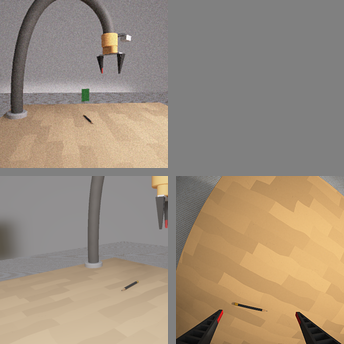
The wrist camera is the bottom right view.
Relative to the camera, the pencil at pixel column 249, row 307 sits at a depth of 37cm.
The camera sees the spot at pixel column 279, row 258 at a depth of 36cm.
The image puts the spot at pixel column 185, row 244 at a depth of 34cm.
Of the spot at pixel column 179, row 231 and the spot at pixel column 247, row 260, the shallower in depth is the spot at pixel column 247, row 260.
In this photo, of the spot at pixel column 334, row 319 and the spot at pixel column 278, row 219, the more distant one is the spot at pixel column 334, row 319.
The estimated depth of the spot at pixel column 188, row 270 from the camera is 35cm.
